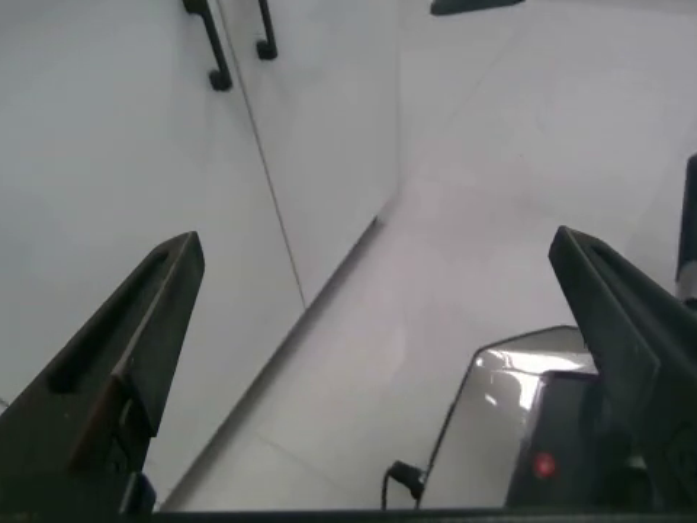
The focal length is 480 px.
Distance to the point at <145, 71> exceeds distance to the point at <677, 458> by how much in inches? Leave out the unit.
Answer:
14.8
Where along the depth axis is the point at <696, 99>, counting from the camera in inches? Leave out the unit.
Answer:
51.9
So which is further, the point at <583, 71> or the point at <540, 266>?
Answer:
point at <583, 71>
